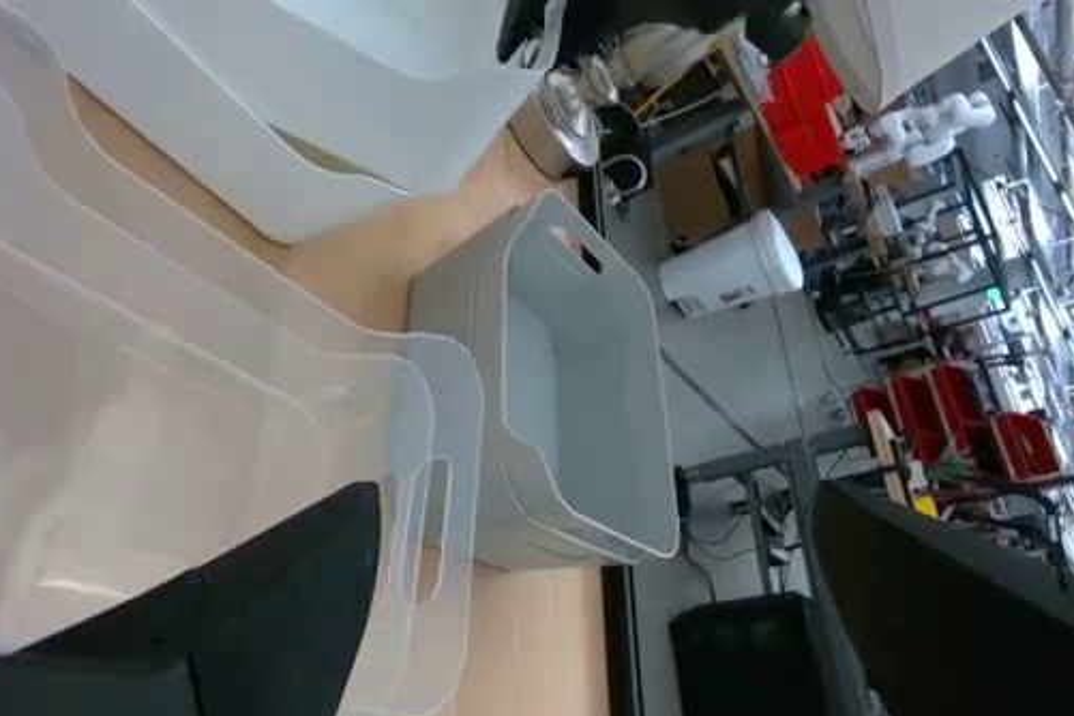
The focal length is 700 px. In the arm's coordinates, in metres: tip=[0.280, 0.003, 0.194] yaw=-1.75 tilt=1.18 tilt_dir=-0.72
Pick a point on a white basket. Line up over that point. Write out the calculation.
White basket: at (549, 309)
Where the gripper would land: (59, 654)
Gap right in the image ≈ 0.228 m
Gap up in the image ≈ 0.267 m
Image right, in the arm's axes = (cos(yaw), sin(yaw)) = (cos(-1.75), sin(-1.75)) = (-0.178, -0.984)
Image up, in the arm's axes = (-sin(yaw), cos(yaw)) = (0.984, -0.178)
Move = gap right × image right + gap up × image up = 0.228 × (-0.178, -0.984) + 0.267 × (0.984, -0.178) = (0.222, -0.272) m
Target = tip + move = (0.280, 0.003) + (0.222, -0.272) = (0.502, -0.269) m
Distance to move = √(0.222² + (-0.272)²) = 0.351 m
Lined up before moving (within 0.02 m)? 0.351 ≥ 0.02, so no
